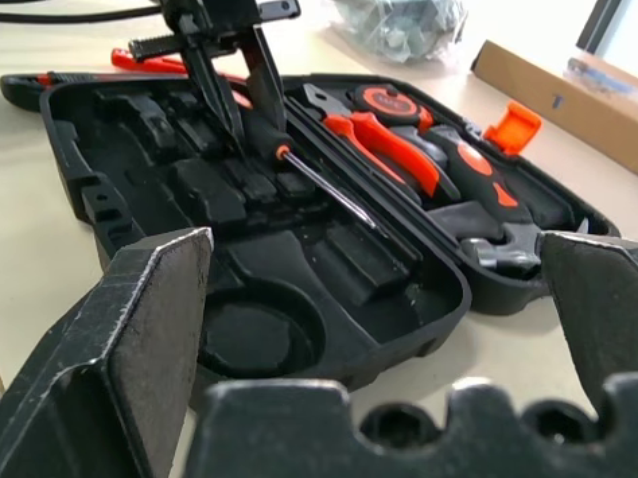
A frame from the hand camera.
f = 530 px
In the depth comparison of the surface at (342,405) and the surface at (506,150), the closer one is the surface at (342,405).
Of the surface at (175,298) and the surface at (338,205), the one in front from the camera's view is the surface at (175,298).
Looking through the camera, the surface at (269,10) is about 31 centimeters away.
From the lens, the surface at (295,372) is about 19 centimeters away.
